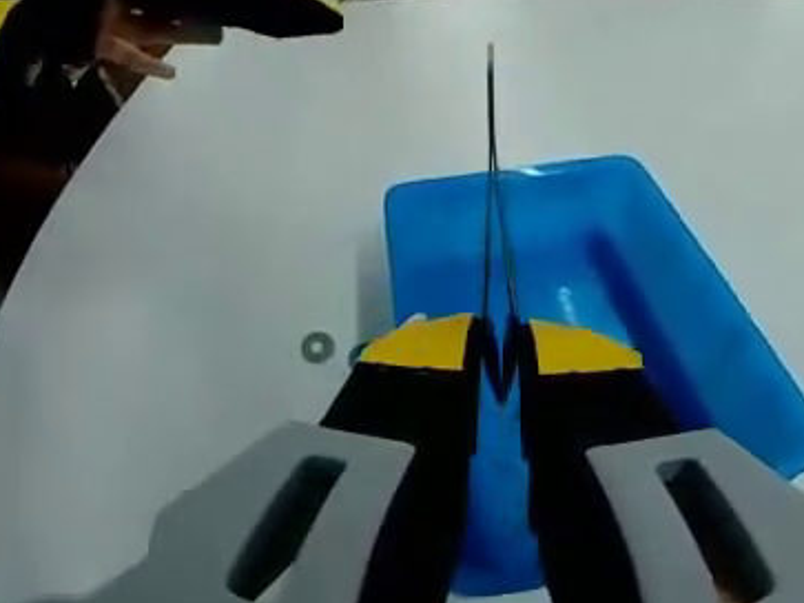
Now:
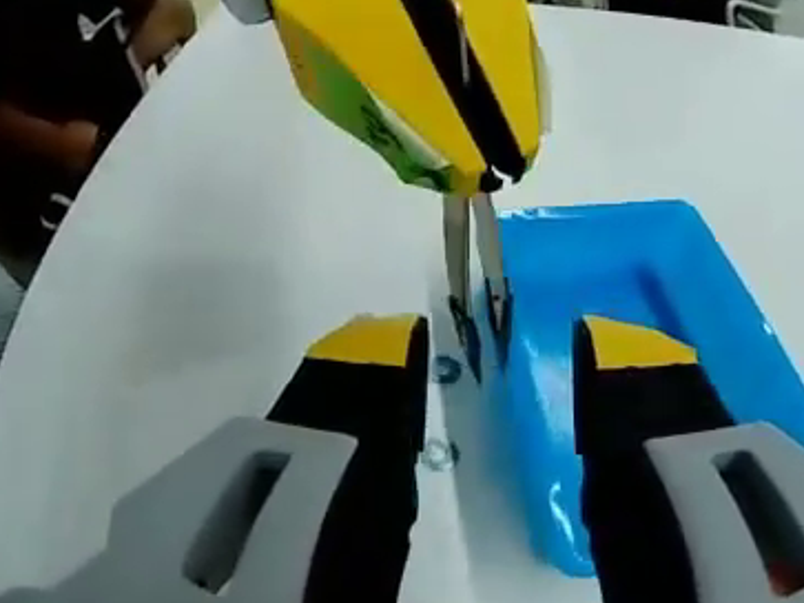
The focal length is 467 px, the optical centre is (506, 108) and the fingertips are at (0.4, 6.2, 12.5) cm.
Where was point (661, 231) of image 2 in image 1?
[606, 191]
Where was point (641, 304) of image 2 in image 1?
[590, 271]
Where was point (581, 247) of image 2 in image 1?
[521, 210]
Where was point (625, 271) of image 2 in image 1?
[572, 236]
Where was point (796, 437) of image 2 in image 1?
[754, 437]
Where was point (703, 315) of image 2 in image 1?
[661, 283]
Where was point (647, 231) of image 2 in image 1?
[592, 192]
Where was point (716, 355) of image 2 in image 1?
[679, 327]
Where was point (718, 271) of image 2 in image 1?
[668, 229]
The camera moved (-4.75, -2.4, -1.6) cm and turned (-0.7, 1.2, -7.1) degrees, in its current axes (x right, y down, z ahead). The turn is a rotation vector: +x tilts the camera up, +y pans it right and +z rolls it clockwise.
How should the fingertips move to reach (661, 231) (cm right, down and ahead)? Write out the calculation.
Match in image 1: (606, 191)
Lens distortion: too large to triangulate
Depth by eye: about 24.6 cm
Right of the camera: about 8.7 cm
Down from the camera: about 6.9 cm
From the fingertips = (right, down, depth) - fingertips = (8.7, 6.9, 24.6) - (0.4, 6.2, 12.5) = (8.3, 0.7, 12.1) cm
If I closed now, would that point be between the fingertips? no
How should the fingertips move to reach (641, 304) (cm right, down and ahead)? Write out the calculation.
Match in image 1: (590, 271)
Lens distortion: too large to triangulate
Depth by eye: about 24.0 cm
Right of the camera: about 7.6 cm
Down from the camera: about 11.1 cm
From the fingertips = (right, down, depth) - fingertips = (7.6, 11.1, 24.0) - (0.4, 6.2, 12.5) = (7.2, 4.9, 11.5) cm
If I closed now, would that point be between the fingertips? no
